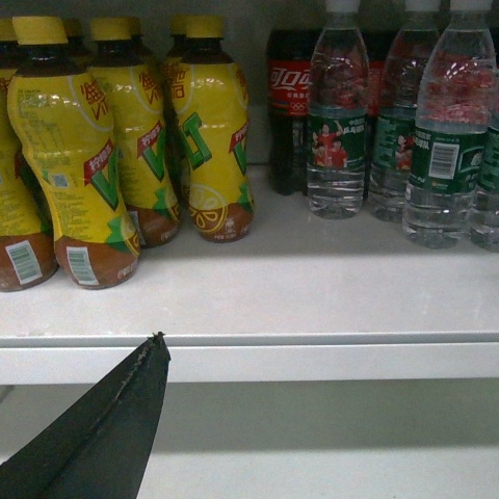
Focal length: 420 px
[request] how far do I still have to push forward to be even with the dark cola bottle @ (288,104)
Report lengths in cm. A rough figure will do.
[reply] About 41 centimeters, forward only.
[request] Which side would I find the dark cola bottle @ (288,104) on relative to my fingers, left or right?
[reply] Going by the photo, left.
